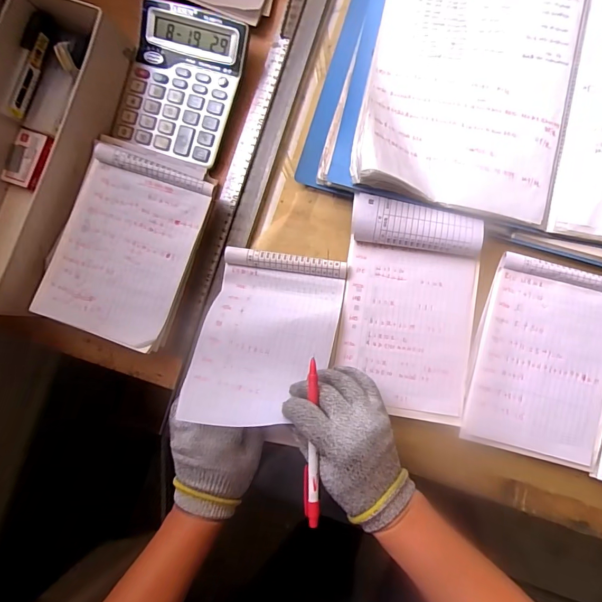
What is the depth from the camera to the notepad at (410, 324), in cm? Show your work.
Edges: (420, 205), (395, 415)
Actual span parallel to the image plane ≈ 22.7 cm
Span in pixels = sqrt((420 - 395)^2 + (415 - 205)^2) = 211 px
Focal length ≈ 400 px
Distance from the camera = focal length * actual span / span in pixels = 400 * 22.7 / 211 = 43.0 cm
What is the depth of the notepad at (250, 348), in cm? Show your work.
Edges: (285, 254), (242, 427)
Actual span parallel to the image plane ≈ 18.2 cm
Span in pixels = sqrt((285 - 242)^2 + (427 - 254)^2) = 178 px
Distance from the camera = focal length * actual span / span in pixels = 400 * 18.2 / 178 = 40.9 cm
